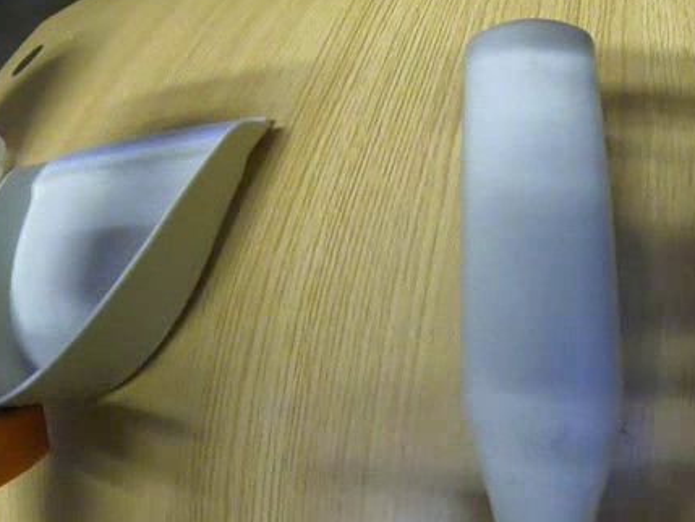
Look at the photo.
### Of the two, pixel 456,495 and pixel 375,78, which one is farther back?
Pixel 375,78

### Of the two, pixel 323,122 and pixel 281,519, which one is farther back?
Pixel 323,122

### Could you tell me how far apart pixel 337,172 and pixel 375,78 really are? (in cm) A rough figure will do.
7cm

